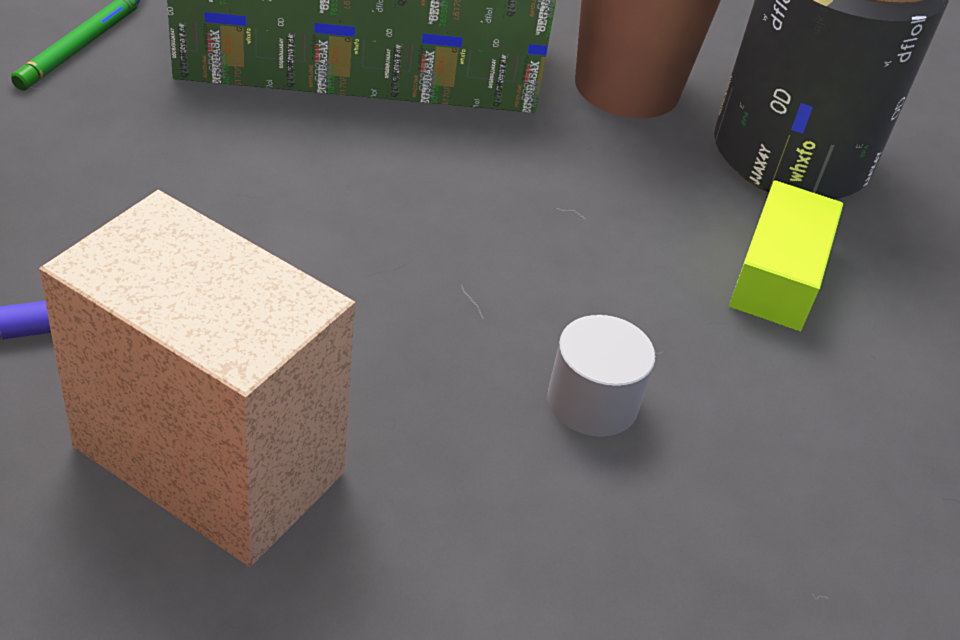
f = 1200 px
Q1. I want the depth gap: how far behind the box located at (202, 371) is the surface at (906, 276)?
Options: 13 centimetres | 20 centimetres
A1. 20 centimetres

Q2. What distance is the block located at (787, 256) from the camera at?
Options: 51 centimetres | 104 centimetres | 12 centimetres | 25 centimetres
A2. 51 centimetres

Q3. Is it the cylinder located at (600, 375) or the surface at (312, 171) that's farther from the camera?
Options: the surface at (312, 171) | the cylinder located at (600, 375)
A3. the surface at (312, 171)

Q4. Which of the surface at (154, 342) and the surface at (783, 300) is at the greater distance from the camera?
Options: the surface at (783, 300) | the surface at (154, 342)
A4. the surface at (783, 300)

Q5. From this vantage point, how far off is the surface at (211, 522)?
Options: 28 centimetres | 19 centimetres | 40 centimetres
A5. 40 centimetres

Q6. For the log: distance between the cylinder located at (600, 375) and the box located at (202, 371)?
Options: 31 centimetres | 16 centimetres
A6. 16 centimetres

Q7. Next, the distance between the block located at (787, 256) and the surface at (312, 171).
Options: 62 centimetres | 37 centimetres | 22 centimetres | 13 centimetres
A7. 22 centimetres

